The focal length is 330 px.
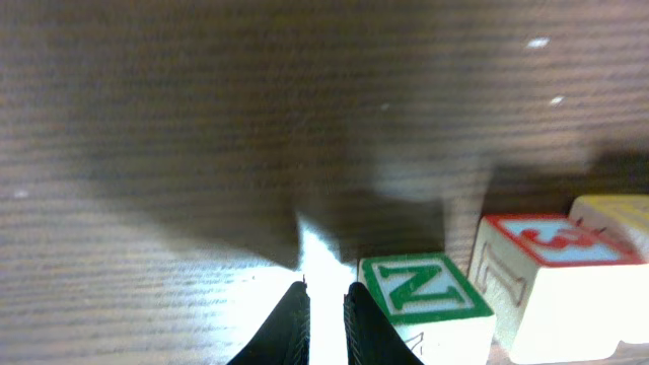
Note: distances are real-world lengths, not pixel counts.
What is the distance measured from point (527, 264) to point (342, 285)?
0.181 feet

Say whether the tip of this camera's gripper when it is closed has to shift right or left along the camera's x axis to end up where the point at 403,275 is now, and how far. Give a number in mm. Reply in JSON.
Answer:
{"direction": "right", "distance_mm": 24}

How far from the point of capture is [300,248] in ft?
0.34

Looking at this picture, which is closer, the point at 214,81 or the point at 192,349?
the point at 214,81

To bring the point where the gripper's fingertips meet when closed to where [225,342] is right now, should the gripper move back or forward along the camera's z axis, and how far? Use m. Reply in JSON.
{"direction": "forward", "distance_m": 0.018}

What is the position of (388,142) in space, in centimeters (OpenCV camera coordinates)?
(1.8, -1.2, 9.5)

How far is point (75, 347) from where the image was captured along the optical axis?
10.8cm

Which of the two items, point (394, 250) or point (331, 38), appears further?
point (394, 250)

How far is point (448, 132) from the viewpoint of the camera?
9.6 centimetres

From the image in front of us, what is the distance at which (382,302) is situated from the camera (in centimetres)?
8.9

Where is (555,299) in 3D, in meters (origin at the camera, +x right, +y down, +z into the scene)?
(0.057, 0.029, 0.082)

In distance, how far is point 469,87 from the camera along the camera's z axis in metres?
0.09

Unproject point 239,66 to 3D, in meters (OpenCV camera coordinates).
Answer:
(-0.022, -0.030, 0.083)

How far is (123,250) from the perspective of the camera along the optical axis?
98mm

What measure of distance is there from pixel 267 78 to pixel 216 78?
0.01 m

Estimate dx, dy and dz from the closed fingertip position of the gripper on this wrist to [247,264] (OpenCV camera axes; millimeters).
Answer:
(-24, -8, 8)

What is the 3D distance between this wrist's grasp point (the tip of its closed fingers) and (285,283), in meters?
0.02

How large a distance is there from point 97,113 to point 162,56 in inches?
0.89

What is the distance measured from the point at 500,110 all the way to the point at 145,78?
3.82 inches

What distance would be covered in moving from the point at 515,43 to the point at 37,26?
119mm

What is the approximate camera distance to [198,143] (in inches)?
3.51

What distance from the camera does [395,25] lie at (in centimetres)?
8.4

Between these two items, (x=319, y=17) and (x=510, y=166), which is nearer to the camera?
(x=319, y=17)

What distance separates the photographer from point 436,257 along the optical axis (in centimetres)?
10.6
